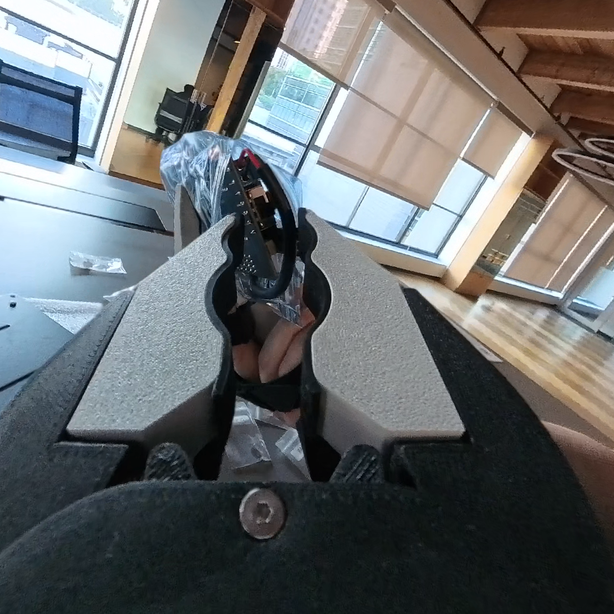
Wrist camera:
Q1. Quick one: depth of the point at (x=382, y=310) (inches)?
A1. The depth is 3.6 inches.

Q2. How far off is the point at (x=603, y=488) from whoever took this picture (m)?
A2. Somewhere near 0.344 meters.

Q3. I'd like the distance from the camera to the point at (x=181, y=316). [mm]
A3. Roughly 86 millimeters from the viewpoint.

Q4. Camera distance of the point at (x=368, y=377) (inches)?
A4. I'd say 3.0 inches.

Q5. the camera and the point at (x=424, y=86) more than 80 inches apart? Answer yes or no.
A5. Yes.

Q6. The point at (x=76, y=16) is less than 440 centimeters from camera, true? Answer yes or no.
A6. Yes.

